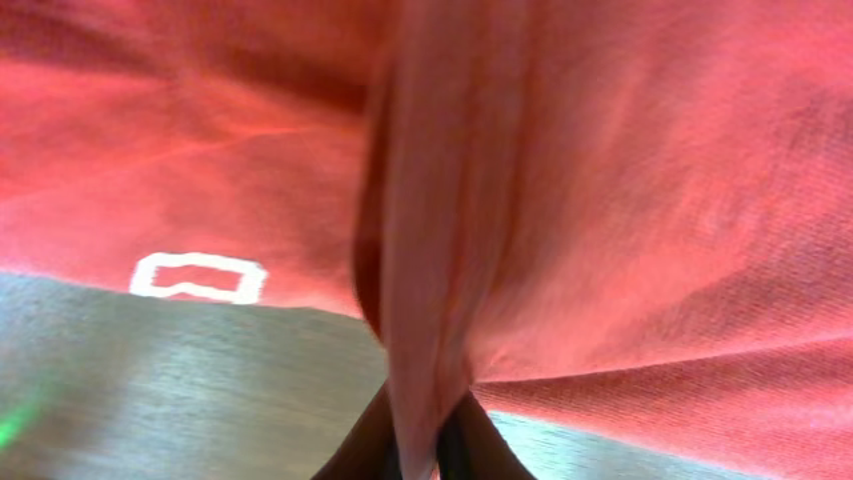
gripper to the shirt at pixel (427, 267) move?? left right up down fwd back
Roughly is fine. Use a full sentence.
In gripper coordinates, the offset from the fingertips to the shirt at pixel (427, 267) is 0 centimeters to the right, 2 centimeters up and 3 centimeters forward.

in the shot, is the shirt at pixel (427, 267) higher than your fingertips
Yes.

